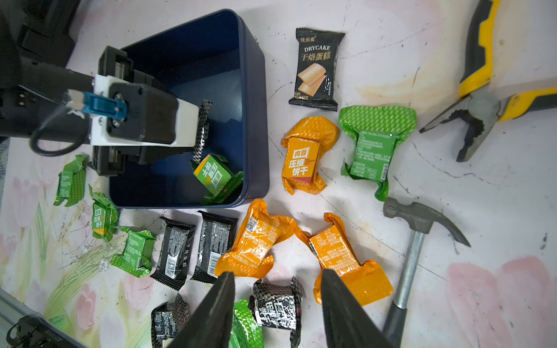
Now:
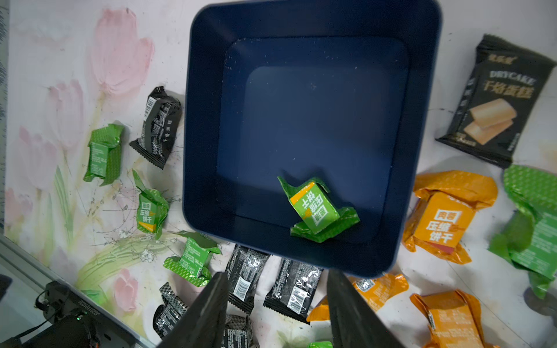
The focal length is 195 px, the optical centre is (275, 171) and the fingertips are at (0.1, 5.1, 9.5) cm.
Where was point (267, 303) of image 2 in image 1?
[194, 277]
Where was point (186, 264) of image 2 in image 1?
[128, 257]
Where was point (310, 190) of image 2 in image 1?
[207, 161]
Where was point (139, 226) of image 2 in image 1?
[94, 233]
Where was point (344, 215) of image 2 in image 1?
[236, 175]
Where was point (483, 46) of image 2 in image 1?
[297, 35]
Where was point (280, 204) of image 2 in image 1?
[196, 184]
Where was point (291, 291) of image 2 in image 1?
[209, 258]
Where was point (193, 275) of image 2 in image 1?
[135, 266]
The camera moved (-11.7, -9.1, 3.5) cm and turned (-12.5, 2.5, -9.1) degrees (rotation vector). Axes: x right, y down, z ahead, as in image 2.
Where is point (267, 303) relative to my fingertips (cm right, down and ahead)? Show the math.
In image 1: (194, 277)
Lens distortion: small
Without the rotation = (194, 277) rotated by (12.5, -2.5, 9.1) degrees = (179, 215)
Parallax in x = 179 - 267 = -88 px
Pixels from centre = 179 - 275 = -96 px
Depth = (focal length × move right - pixels from centre × move ahead) / parallax = (195 × (-11.7) - (-96) × 3.5) / (-88) = (-2281.5 - (-336)) / (-88) = -1945.5 / (-88) = 22.1 cm
Right of the camera ≈ -0.9 cm
Down from the camera ≈ 14.0 cm
From the fingertips = (right, down, depth) - fingertips = (-0.9, 14.0, 22.1) - (0.1, 5.1, 9.5) = (-1.0, 8.9, 12.6) cm
Between the fingers? no
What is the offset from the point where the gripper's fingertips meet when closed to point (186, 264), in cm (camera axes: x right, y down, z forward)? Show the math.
In image 1: (128, 257)
Lens distortion: small
Without the rotation = (128, 257) rotated by (12.5, -2.5, 9.1) degrees = (115, 188)
Parallax in y = 188 - 264 = -76 px
Pixels from centre = 188 - 171 = 17 px
Depth = (focal length × move down - pixels from centre × move ahead) / parallax = (195 × (-9.1) - 17 × 3.5) / (-76) = (-1774.5 - 59.5) / (-76) = -1834 / (-76) = 24.1 cm
Right of the camera ≈ -11.0 cm
Down from the camera ≈ 10.8 cm
From the fingertips = (right, down, depth) - fingertips = (-11.0, 10.8, 24.1) - (0.1, 5.1, 9.5) = (-11.1, 5.7, 14.6) cm
Between the fingers? no
